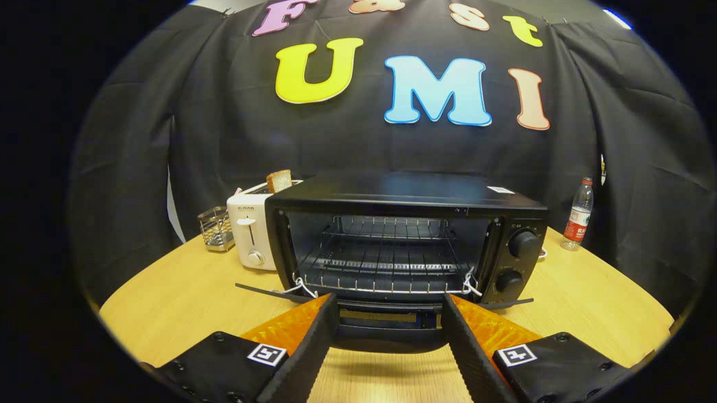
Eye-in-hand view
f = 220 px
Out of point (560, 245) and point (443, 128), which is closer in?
Point (560, 245)

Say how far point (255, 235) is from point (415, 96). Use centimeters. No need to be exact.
62 cm

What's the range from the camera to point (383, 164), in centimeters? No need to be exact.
67 cm

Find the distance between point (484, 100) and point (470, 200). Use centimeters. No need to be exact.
62 cm

